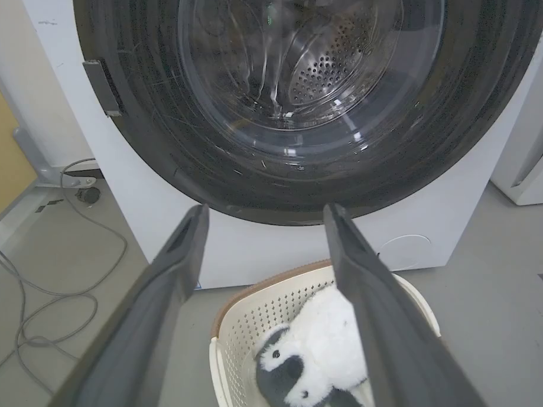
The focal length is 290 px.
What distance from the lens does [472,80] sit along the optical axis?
32.6 cm

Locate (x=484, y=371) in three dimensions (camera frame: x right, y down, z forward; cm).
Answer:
(36.5, 29.0, 48.1)

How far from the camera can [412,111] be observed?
36.6 cm

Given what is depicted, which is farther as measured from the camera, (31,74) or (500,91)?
(31,74)

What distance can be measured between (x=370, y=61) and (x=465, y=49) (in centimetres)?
11.2

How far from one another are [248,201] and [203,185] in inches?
2.70

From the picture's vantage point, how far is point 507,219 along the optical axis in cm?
73.9

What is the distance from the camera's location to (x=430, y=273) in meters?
0.640

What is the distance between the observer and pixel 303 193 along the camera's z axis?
42.3cm

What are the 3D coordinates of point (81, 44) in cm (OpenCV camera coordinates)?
(-19.6, -16.4, 28.4)

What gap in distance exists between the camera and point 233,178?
0.408m

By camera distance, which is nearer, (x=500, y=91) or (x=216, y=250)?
(x=500, y=91)

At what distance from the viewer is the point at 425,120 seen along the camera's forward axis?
1.192 feet

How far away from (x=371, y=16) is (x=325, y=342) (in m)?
0.448

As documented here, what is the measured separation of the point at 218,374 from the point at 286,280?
0.576 feet

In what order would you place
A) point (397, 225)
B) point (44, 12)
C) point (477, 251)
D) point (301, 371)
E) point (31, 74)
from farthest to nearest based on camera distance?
point (31, 74), point (477, 251), point (397, 225), point (301, 371), point (44, 12)

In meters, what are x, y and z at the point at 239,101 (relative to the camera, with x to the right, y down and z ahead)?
(-0.046, -0.141, 0.395)

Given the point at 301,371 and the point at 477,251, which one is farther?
the point at 477,251

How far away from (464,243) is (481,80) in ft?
1.626

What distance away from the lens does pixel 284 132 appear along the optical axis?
431 millimetres

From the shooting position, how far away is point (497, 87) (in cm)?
32.3

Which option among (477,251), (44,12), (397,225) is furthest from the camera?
(477,251)

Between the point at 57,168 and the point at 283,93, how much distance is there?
3.144 feet
